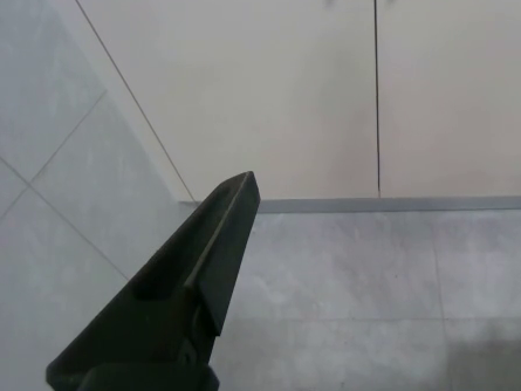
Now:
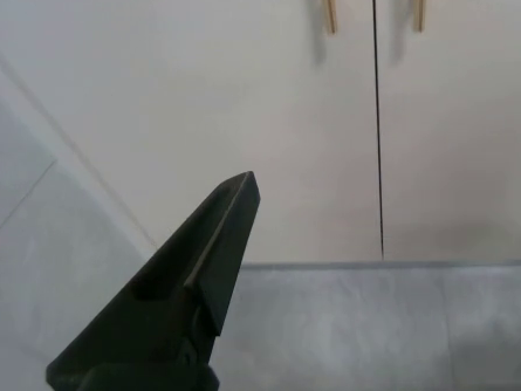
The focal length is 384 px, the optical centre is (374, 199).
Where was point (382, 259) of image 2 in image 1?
[379, 196]
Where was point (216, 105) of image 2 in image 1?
[244, 41]
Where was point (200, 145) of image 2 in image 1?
[229, 78]
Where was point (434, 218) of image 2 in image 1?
[423, 152]
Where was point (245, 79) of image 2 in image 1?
[269, 16]
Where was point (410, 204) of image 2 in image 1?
[402, 138]
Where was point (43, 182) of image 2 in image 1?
[98, 109]
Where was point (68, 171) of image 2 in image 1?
[117, 103]
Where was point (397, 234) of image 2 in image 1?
[391, 169]
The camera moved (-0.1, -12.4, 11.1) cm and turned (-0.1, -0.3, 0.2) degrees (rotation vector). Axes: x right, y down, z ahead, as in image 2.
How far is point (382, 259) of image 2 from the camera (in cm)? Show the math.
Same point in image 1: (379, 196)
Lens distortion: small
Without the rotation = (379, 196) rotated by (0.1, 0.3, -0.2) degrees = (381, 195)
Disparity in y = 195 − 259 = -64 px
Pixels from centre = 195 − 199 = -4 px
Depth = (focal length × move down − pixels from centre × move ahead) ÷ disparity = (384 × (-12.4) − (-4) × 11.1) ÷ (-64) = (-4761.6 − (-44.4)) ÷ (-64) = -4717.2 ÷ (-64) = 73.7 cm
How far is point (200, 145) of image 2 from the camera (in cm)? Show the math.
Same point in image 1: (229, 78)
Lens distortion: small
Without the rotation = (229, 78) rotated by (0.1, 0.3, -0.2) degrees = (231, 78)
Disparity in y = 78 − 145 = -67 px
Pixels from centre = 78 − 199 = -121 px
Depth = (focal length × move down − pixels from centre × move ahead) ÷ disparity = (384 × (-12.4) − (-121) × 11.1) ÷ (-67) = (-4761.6 − (-1343.1)) ÷ (-67) = -3418.5 ÷ (-67) = 51.0 cm
